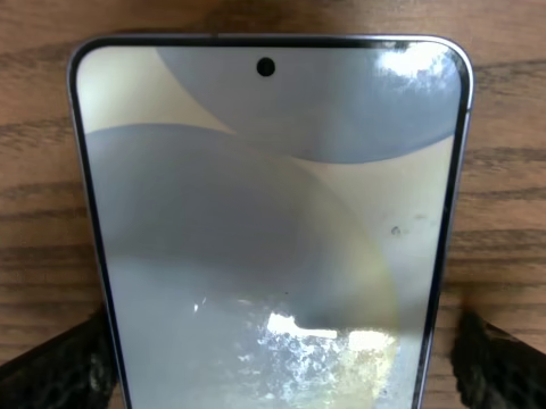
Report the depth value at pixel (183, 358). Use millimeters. Its depth is about 99 mm.
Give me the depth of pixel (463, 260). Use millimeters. It's 87 mm away.
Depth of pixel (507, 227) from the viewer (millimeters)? Estimated at 84 mm.
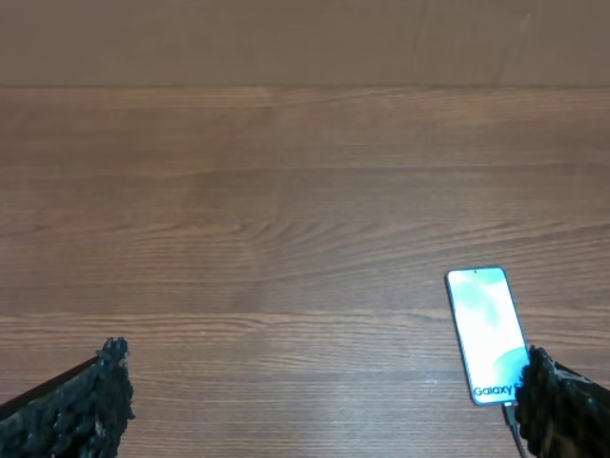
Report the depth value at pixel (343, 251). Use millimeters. Its depth is about 536 mm.
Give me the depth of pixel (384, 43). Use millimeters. It's 606 mm away.
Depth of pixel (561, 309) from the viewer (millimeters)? Estimated at 488 mm.
